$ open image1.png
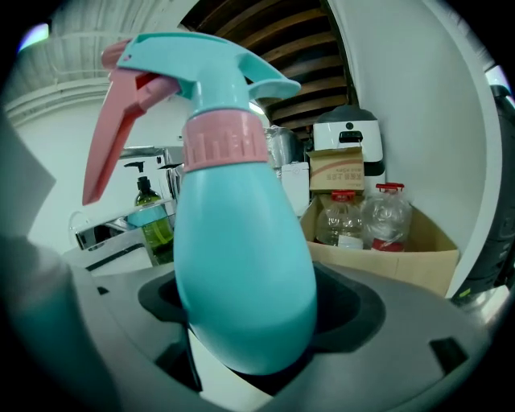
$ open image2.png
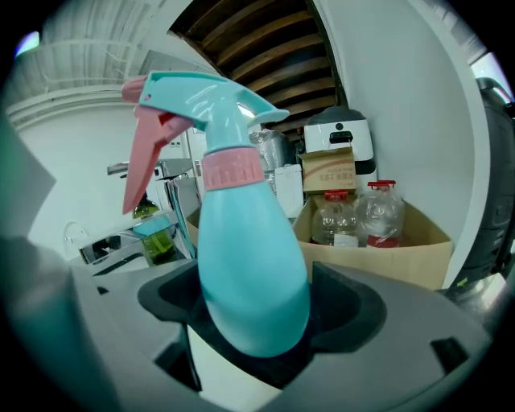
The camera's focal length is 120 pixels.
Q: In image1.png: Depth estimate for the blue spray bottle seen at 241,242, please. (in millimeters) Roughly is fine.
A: about 44 mm
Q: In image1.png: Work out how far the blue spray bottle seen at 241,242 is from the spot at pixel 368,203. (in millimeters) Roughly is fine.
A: about 752 mm
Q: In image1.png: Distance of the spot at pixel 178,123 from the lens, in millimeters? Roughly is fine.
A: about 1745 mm
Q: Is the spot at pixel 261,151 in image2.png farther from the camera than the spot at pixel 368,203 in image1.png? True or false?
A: true
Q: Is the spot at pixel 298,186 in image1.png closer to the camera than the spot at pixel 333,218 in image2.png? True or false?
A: false
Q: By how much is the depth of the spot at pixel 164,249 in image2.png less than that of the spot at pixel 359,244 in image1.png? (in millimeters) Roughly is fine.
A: 256 mm
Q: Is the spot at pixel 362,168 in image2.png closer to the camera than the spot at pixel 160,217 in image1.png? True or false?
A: false
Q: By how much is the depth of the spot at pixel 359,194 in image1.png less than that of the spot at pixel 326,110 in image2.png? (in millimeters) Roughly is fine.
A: 143 mm
